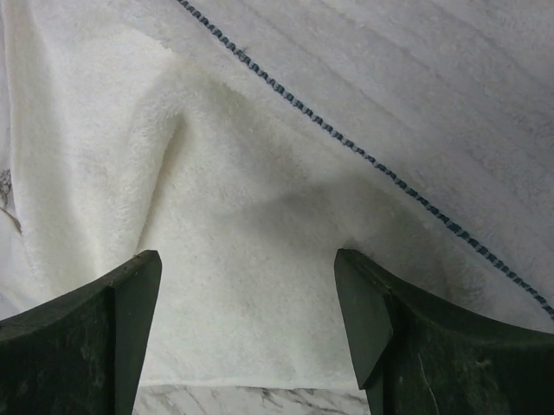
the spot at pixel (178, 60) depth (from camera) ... 15.9 centimetres
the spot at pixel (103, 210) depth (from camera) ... 23.4 centimetres
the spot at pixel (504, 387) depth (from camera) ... 5.4 centimetres
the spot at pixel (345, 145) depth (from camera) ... 13.5 centimetres
